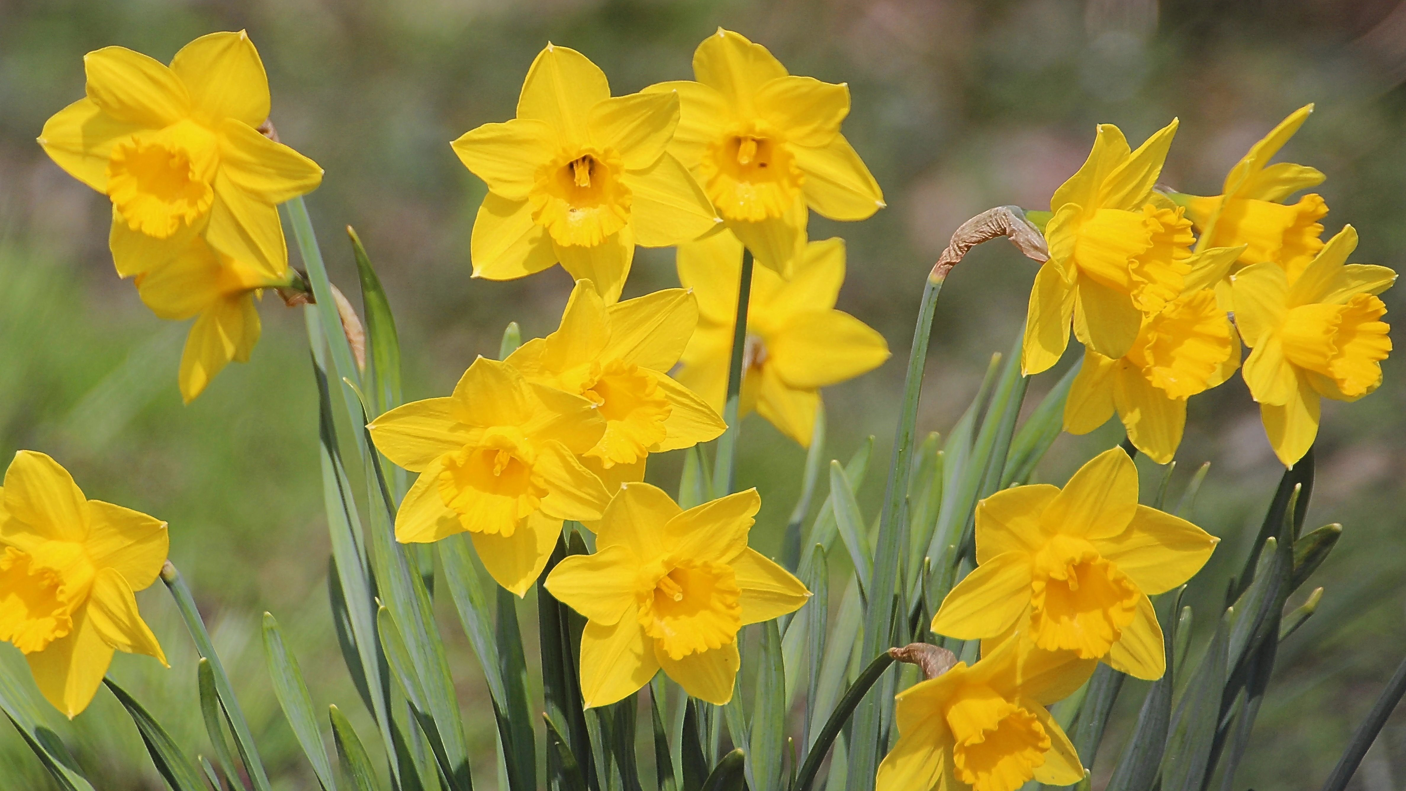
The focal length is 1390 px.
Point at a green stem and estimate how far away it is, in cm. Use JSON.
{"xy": [733, 389], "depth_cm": 44.1}
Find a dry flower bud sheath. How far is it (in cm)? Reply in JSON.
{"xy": [990, 231], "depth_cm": 38.8}
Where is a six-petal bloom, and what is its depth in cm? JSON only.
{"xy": [1076, 569], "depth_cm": 38.6}
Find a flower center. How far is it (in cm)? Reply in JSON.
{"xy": [1079, 598], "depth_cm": 38.0}
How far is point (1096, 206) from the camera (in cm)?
39.0
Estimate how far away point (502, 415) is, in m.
0.37
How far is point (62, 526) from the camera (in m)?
0.37
